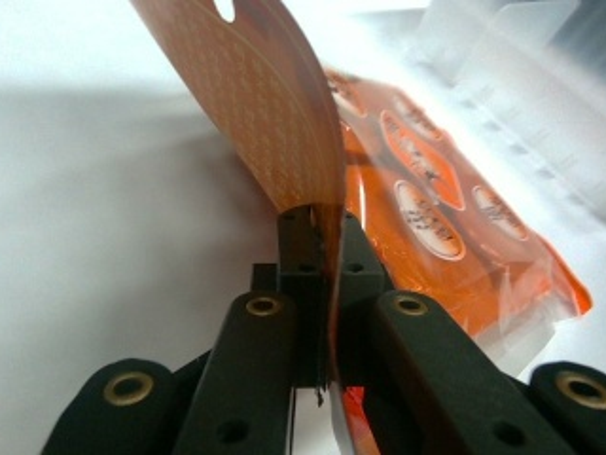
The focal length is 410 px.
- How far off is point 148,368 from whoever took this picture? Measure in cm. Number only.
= 5.9
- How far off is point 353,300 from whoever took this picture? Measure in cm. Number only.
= 8.1
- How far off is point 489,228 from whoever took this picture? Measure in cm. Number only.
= 19.2
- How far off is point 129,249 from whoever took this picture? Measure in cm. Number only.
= 16.3
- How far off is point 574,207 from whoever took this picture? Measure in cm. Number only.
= 28.7
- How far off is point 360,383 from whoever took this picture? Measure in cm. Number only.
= 8.1
